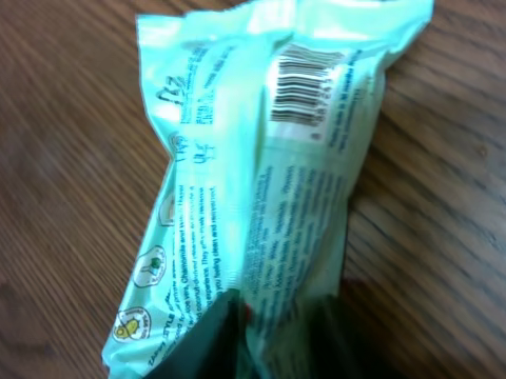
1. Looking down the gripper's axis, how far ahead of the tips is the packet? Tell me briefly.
Looks like 13mm.
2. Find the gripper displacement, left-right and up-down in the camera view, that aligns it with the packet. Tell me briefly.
Approximately 3mm left and 61mm up.
